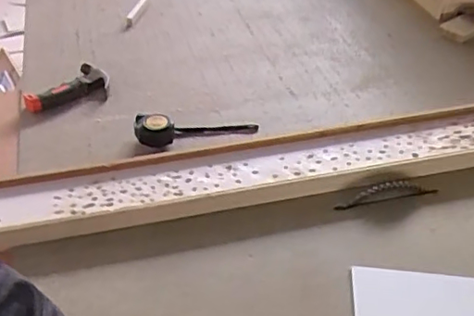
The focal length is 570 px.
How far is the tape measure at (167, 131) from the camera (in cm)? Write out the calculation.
Endpoints: (134, 130), (258, 130)
Physical span ≈ 20.3 cm
Apparent span = 258 − 134 = 124 px
Distance from the camera = focal length × physical span / apparent span = 570 × 20.3 / 124 = 93.3 cm
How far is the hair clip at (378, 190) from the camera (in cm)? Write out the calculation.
Endpoints: (333, 208), (437, 189)
Physical span ≈ 15.0 cm
Apparent span = √((437 − 333)² + (208 − 189)²) = 106 px
Distance from the camera = focal length × physical span / apparent span = 570 × 15.0 / 106 = 80.7 cm
